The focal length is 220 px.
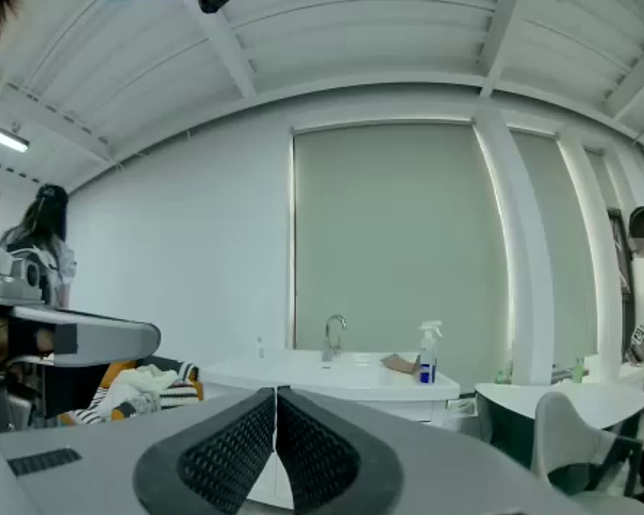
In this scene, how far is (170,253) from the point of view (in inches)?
57.65

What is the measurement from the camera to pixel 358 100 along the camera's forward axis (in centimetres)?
161.7

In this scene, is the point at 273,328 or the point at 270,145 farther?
the point at 270,145

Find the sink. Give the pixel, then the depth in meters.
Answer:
(343,370), 1.020 meters

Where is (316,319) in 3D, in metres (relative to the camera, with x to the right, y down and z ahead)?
(-0.027, 0.415, 1.410)

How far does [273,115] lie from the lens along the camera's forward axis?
1.676 meters

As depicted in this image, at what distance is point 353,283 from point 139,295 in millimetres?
1741

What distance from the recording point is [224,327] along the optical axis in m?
1.285

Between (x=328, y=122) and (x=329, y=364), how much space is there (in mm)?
1848

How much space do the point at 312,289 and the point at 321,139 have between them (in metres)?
1.241

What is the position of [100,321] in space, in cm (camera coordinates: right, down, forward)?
(-13.7, 3.8, 8.9)

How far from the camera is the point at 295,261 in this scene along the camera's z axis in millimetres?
1518

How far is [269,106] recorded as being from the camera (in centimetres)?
170.9

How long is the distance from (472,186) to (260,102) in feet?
5.867

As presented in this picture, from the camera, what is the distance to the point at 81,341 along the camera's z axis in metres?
0.074

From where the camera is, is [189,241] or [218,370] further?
[189,241]

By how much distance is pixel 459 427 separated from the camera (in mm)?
970

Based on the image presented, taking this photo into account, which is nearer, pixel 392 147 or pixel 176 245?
pixel 176 245
